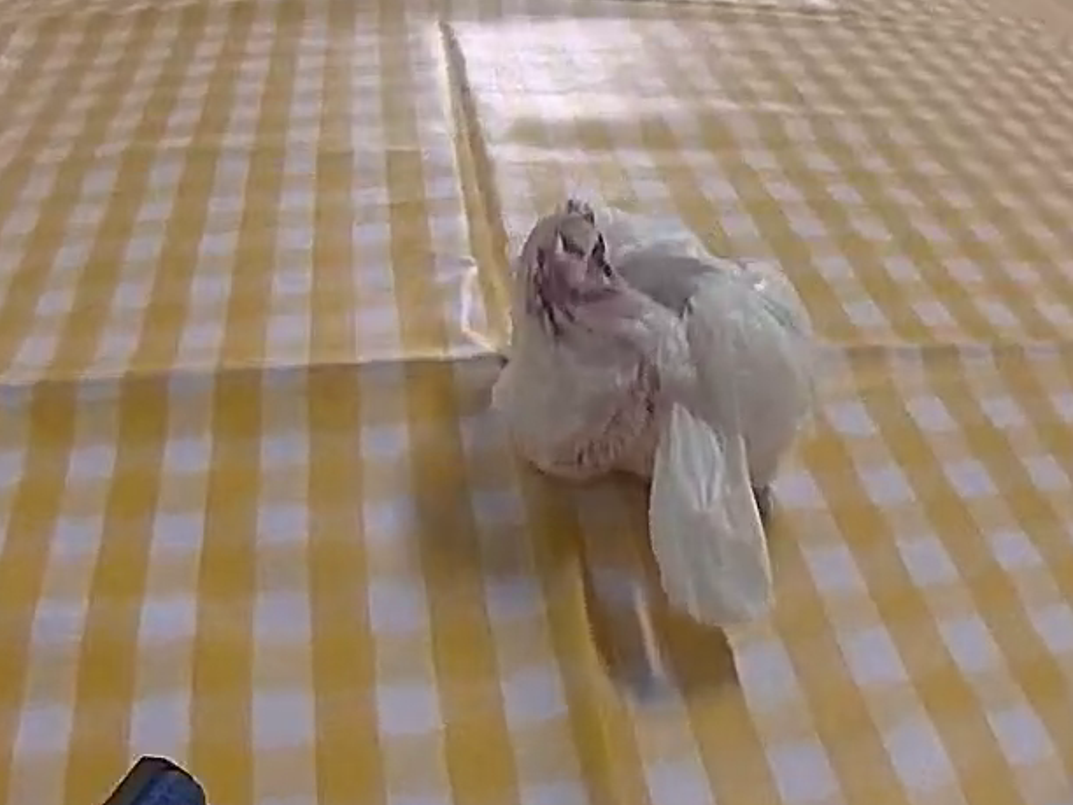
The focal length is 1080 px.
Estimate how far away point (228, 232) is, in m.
0.277
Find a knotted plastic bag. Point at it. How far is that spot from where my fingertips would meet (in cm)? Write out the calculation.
Where the fingertips would meet: pixel (637, 757), depth ≈ 13.1 cm
Knotted plastic bag: pixel (668, 365), depth ≈ 19.3 cm
Forward = object depth − fingertip depth = 19.3 − 13.1 = 6.2 cm
Right of the fingertips ≈ 0.6 cm
Down from the fingertips ≈ -5.5 cm
Distance = √(forward² + right² + down²) = √(6.2² + 0.6² + (-5.5)²) = 8.3 cm
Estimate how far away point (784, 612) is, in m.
0.200
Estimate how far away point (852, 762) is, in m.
0.177
